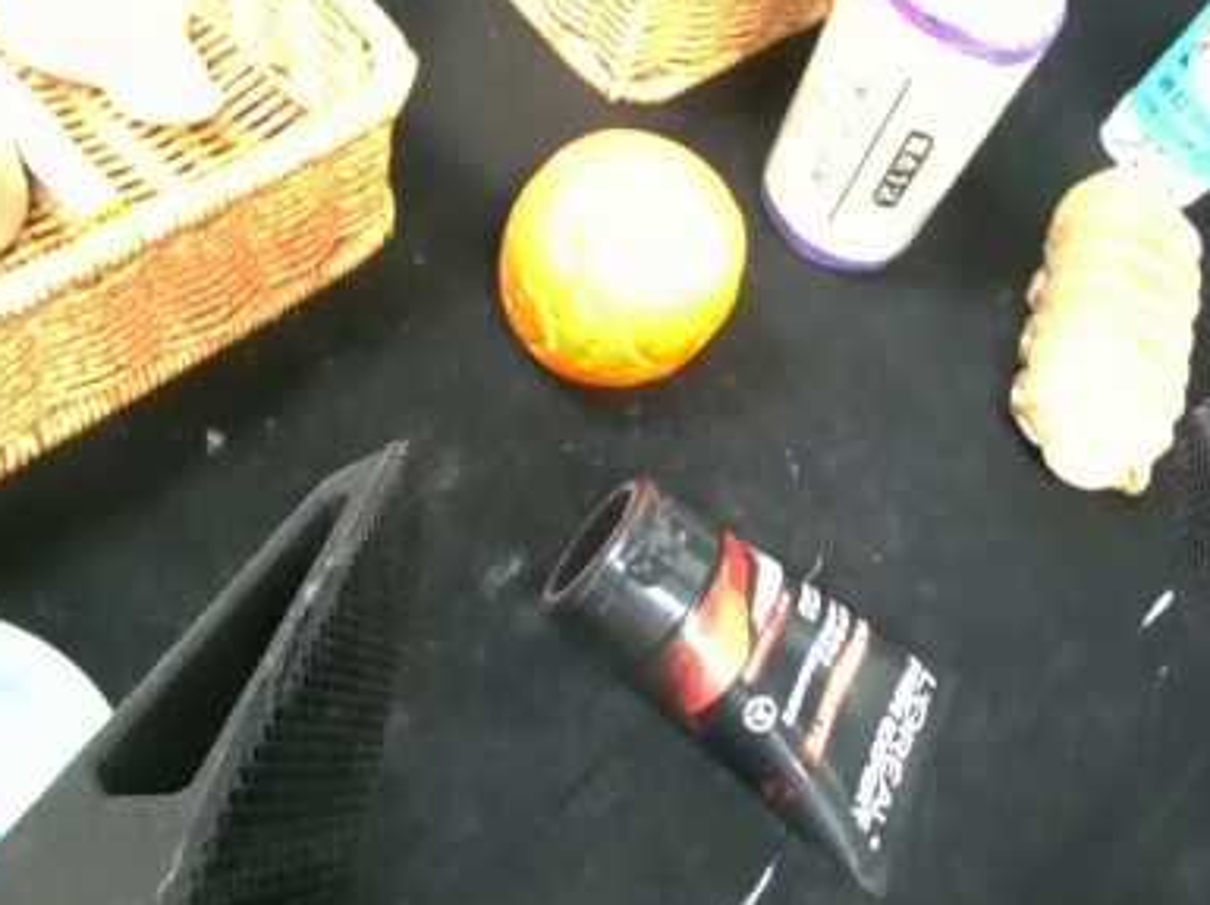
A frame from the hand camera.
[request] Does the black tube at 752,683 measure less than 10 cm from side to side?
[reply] Yes
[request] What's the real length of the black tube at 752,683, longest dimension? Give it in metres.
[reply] Around 0.127 m
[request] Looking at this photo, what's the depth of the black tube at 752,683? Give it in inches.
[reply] Around 10.8 in
